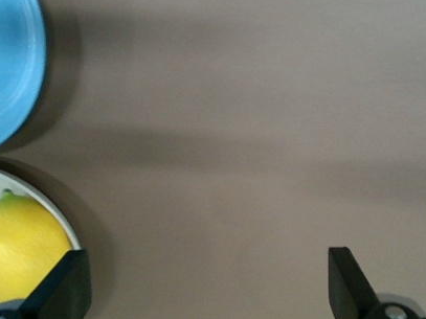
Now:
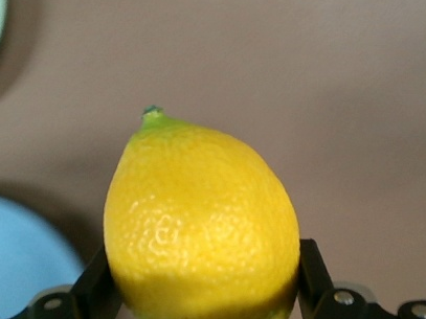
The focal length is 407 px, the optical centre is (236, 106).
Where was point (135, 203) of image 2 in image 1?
moved
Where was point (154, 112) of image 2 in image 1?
moved
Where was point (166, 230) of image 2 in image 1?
moved
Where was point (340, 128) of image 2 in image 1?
out of view
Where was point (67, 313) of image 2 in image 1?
on the gripper
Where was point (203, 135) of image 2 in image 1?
moved
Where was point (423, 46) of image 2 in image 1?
out of view
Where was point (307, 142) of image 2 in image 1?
out of view
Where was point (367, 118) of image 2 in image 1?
out of view
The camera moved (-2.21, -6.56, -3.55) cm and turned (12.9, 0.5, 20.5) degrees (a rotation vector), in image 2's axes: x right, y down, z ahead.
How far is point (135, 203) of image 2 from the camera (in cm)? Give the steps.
Match in image 1: it moved, so can't triangulate
Estimated depth ~ 12.6 cm
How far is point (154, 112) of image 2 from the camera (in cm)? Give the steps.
Match in image 1: it moved, so can't triangulate
Estimated depth ~ 15.7 cm
